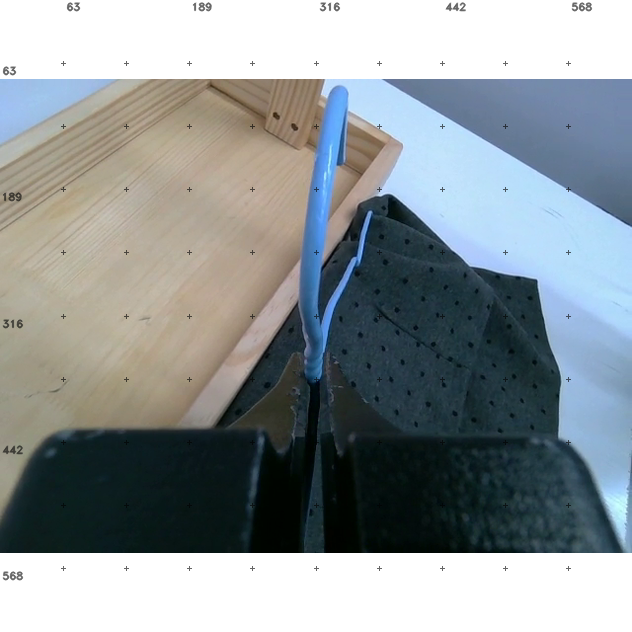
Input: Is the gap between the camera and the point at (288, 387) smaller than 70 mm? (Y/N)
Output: N
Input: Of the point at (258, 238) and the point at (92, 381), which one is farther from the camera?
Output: point at (258, 238)
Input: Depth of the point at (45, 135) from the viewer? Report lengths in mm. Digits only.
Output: 285
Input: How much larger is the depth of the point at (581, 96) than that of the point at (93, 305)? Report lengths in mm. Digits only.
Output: 213
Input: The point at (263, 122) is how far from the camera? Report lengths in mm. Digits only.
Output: 418
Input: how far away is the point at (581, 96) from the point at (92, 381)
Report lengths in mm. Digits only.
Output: 635
